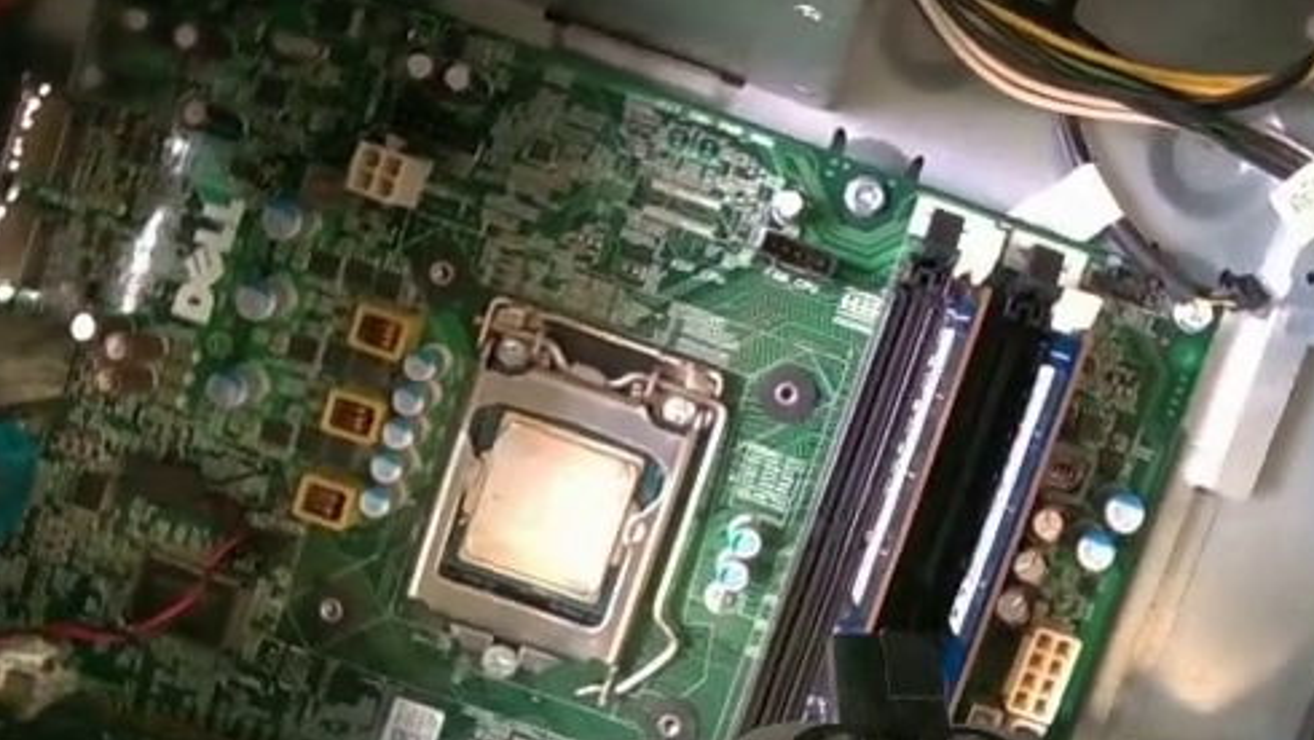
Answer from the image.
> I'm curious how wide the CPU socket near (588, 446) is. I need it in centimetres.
It measures about 5.1 cm.
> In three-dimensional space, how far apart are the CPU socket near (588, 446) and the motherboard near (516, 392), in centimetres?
Somewhere around 1.8 cm.
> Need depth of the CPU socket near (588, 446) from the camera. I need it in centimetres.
It's about 21.6 cm away.
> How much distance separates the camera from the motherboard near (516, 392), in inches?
About 8.5 in.
